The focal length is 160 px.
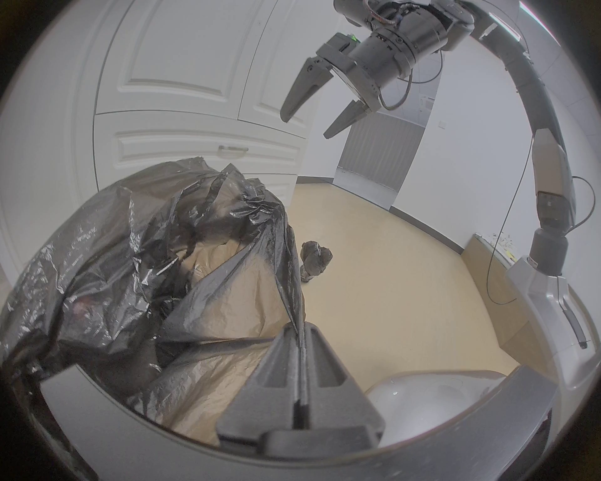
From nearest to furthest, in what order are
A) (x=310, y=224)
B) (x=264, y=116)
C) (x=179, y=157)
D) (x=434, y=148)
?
(x=179, y=157)
(x=264, y=116)
(x=310, y=224)
(x=434, y=148)

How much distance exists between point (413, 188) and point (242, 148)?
2181 mm

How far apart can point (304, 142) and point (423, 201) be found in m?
1.891

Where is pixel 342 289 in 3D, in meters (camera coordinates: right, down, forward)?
(0.160, 0.182, 0.581)

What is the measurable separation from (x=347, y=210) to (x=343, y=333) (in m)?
1.234

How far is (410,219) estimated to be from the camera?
1.907 m

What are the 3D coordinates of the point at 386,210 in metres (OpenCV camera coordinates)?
(1.209, -0.424, 2.075)

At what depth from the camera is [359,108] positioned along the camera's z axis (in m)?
0.180

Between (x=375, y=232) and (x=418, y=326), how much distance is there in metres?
0.830

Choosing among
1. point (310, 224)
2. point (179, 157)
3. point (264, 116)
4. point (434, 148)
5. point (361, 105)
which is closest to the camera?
point (361, 105)

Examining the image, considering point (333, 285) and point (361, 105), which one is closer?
point (361, 105)

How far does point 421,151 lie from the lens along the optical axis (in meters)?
1.622

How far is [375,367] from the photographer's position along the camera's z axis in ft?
1.142

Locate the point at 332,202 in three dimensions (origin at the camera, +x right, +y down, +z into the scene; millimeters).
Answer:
(321, -374, 1549)

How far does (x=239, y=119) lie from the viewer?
421mm

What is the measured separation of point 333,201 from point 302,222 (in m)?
0.768

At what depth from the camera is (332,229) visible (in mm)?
1020

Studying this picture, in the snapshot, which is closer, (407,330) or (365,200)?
(407,330)

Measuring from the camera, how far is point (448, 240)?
63.48 inches

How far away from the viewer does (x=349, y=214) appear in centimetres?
139.1

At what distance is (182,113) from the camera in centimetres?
28.9

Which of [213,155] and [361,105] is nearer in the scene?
[361,105]

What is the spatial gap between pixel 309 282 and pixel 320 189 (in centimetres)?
155.6
